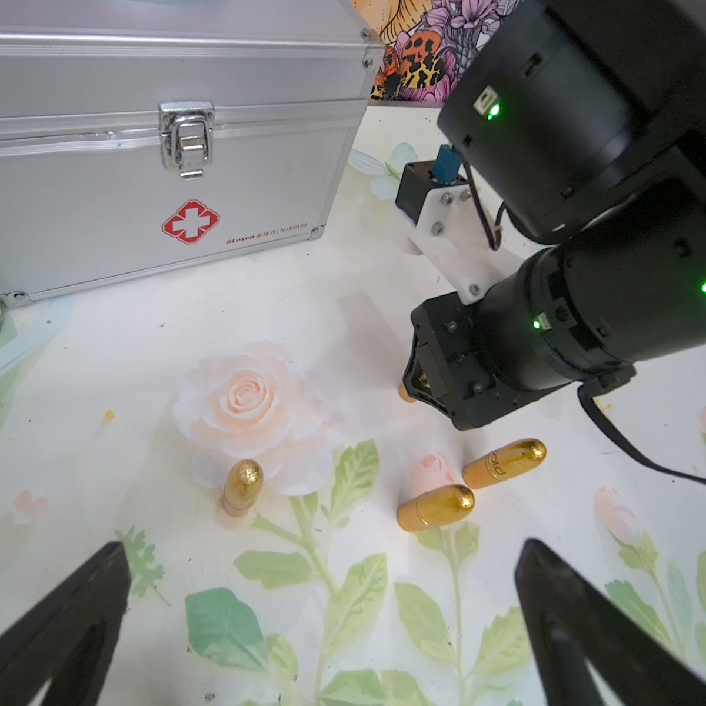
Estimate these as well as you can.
**Question:** The gold lipstick cap at column 514, row 459 sideways from the fingers: how far? Give it in inches. Count right as positive.
**Answer:** +4.7

**Question:** After going 2 inches forward, am I still short of the gold lipstick cap at column 514, row 459? Write 1 for yes and 0 for no.
**Answer:** 1

